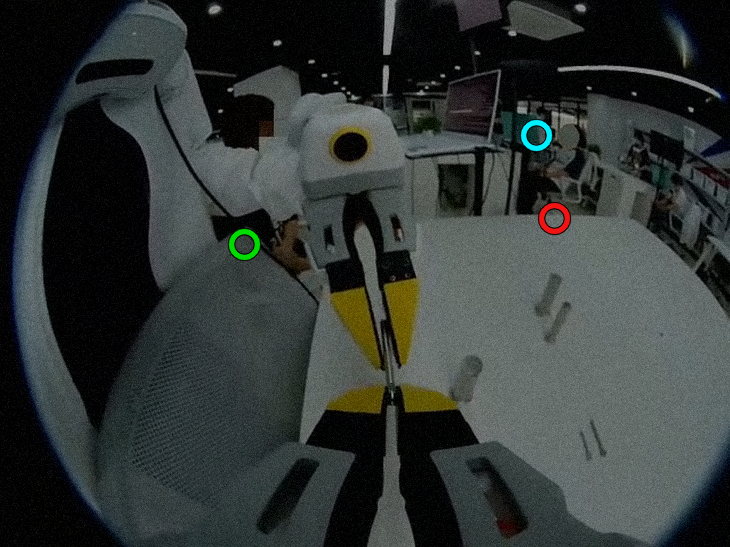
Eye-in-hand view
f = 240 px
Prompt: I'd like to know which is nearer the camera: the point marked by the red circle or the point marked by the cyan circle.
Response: the point marked by the red circle

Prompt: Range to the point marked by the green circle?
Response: 284 millimetres

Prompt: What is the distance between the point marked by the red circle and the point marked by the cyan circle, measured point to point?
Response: 1235 millimetres

